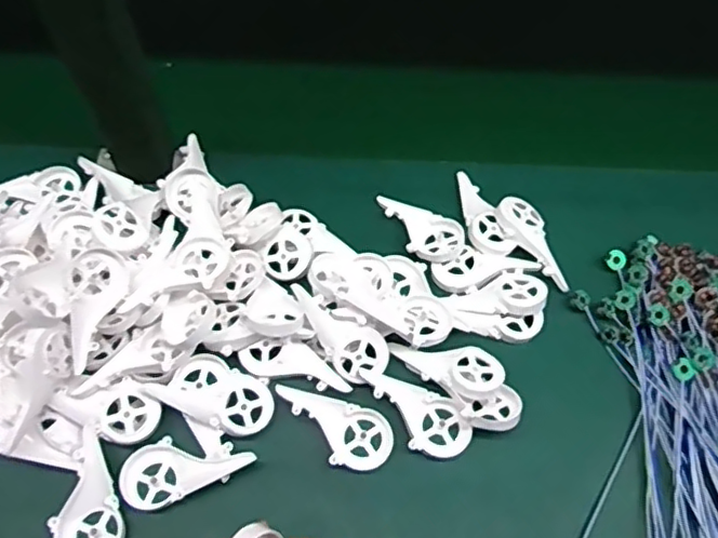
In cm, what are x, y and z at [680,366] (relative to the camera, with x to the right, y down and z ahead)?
(25.3, 7.7, 50.3)

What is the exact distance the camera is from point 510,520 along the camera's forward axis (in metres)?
0.467

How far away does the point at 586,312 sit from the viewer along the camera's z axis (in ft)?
1.767

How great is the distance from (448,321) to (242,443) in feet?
0.607

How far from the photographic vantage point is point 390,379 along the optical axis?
1.645 feet

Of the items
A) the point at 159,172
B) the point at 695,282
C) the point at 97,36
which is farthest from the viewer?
the point at 159,172

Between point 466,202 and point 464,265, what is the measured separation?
7.0cm

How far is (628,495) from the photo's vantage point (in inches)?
18.44

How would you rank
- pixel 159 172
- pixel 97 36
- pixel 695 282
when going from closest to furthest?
pixel 97 36, pixel 695 282, pixel 159 172

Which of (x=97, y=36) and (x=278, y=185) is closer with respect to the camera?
(x=97, y=36)

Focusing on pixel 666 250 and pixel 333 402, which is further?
pixel 666 250

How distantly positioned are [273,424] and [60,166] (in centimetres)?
31.8

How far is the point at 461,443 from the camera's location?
1.587ft

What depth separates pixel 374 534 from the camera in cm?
45.4

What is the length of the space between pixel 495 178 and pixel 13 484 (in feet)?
1.537

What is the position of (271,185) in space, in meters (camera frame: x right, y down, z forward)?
(-0.083, -0.080, 0.607)

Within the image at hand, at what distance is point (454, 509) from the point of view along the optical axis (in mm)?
466

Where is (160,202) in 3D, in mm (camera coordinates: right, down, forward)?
(-173, -58, 554)

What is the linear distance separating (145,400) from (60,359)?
0.225 feet

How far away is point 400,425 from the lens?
481 millimetres

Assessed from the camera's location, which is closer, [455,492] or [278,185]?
[455,492]

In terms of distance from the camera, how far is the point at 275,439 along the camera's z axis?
47.6cm

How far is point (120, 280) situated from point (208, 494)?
178mm
